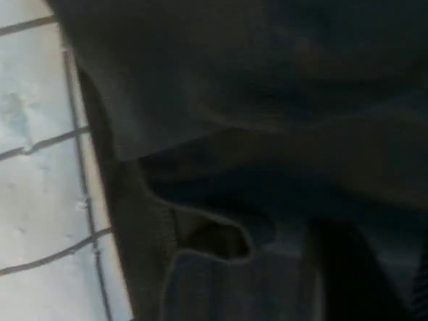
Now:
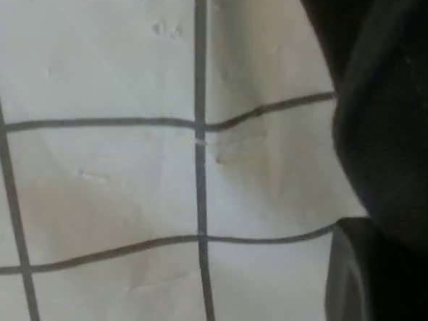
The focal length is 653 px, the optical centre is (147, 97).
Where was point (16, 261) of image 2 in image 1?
out of view
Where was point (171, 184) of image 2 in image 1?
out of view
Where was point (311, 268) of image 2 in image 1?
out of view
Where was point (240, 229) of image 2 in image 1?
out of view
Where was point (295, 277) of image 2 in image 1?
out of view
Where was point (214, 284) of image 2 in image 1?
out of view
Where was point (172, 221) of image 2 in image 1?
out of view
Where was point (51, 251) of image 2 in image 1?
out of view
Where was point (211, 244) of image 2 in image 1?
out of view
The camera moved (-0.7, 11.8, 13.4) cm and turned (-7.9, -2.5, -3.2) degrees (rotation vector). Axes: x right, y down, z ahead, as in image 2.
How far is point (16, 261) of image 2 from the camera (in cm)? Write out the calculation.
In image 1: out of view, so can't triangulate
Depth ≈ 17.3 cm
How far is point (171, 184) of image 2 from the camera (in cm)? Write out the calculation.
In image 1: out of view, so can't triangulate
Depth ≈ 16.5 cm
